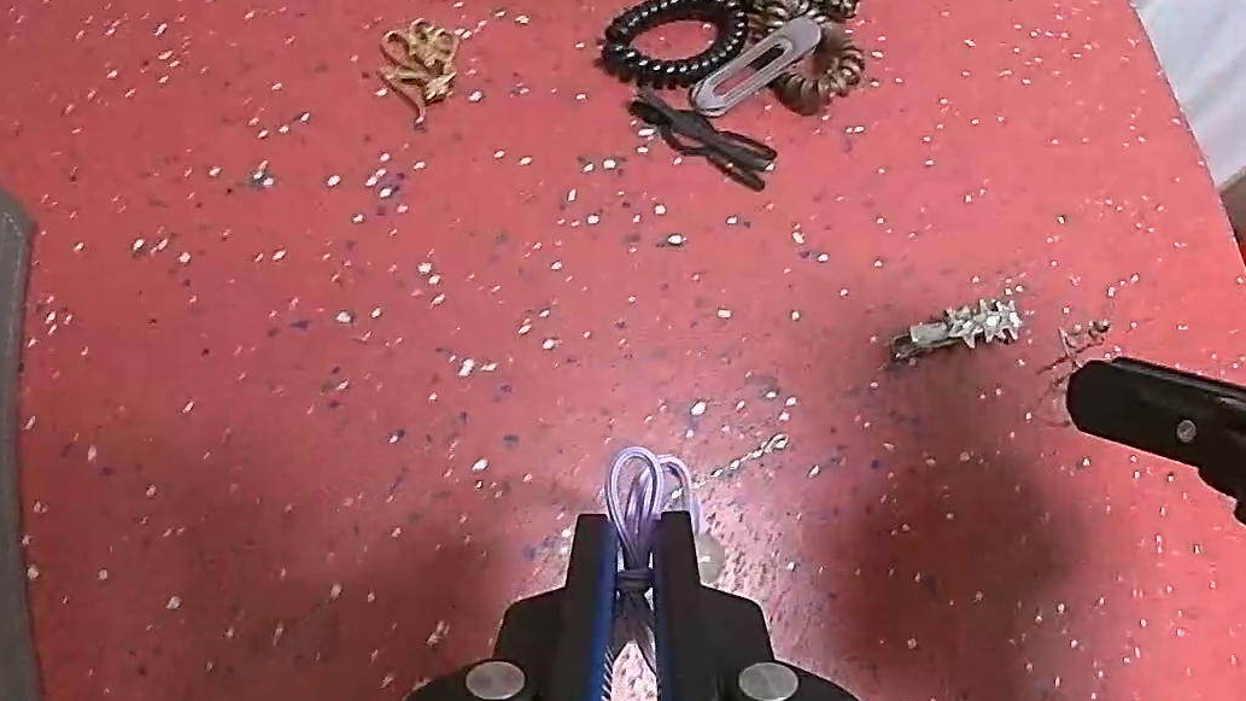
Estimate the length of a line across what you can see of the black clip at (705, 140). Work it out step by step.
True size ≈ 5.6 cm
Endpoints: (629, 104), (767, 170)
Size in pixels = √((767 − 629)² + (170 − 104)²) = 153 px
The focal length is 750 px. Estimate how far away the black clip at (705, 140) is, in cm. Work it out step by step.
Depth = focal length × true size ÷ size in pixels = 750 × 5.6 ÷ 153 = 27.5 cm
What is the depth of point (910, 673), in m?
0.211
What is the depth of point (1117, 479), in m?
0.257
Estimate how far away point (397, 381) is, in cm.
21.0
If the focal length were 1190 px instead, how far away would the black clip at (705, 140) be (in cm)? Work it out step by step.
Depth = focal length × true size ÷ size in pixels = 1190 × 5.6 ÷ 153 = 43.6 cm
